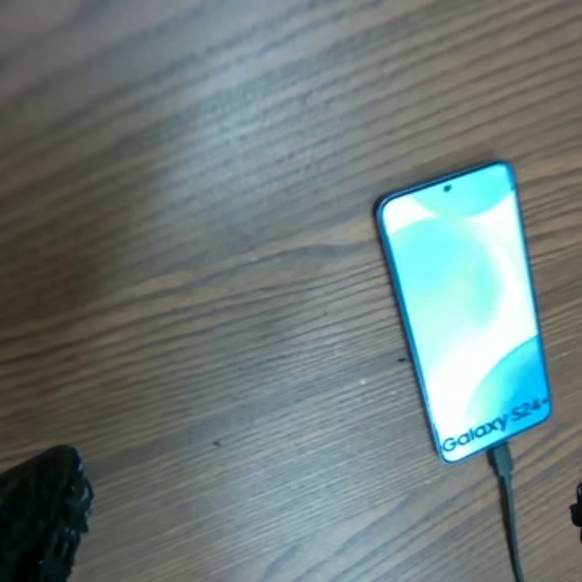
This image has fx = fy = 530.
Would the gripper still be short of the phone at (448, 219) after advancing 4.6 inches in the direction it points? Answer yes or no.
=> yes
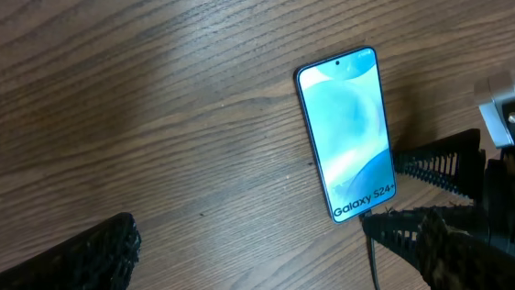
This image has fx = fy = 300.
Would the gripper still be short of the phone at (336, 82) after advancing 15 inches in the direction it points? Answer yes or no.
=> no
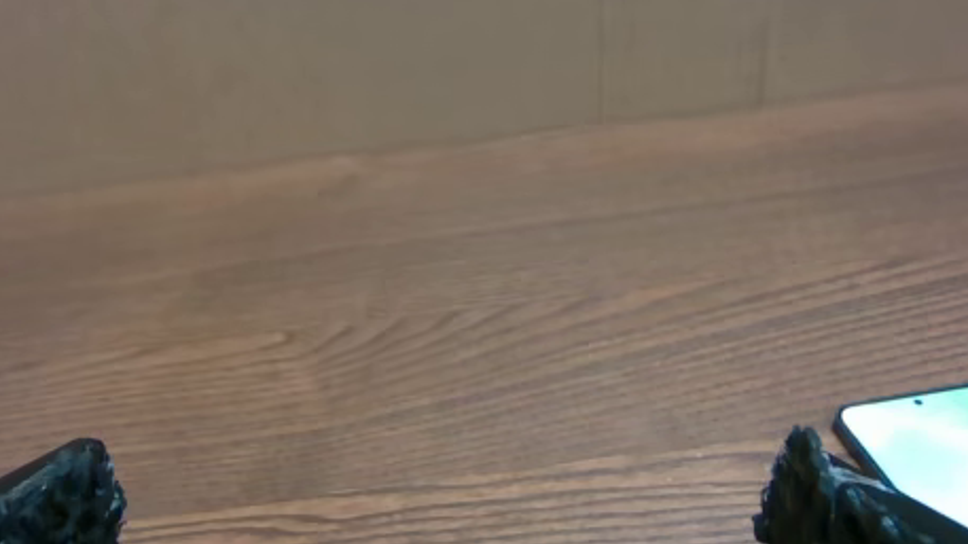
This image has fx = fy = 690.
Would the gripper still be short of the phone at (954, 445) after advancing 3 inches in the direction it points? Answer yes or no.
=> yes
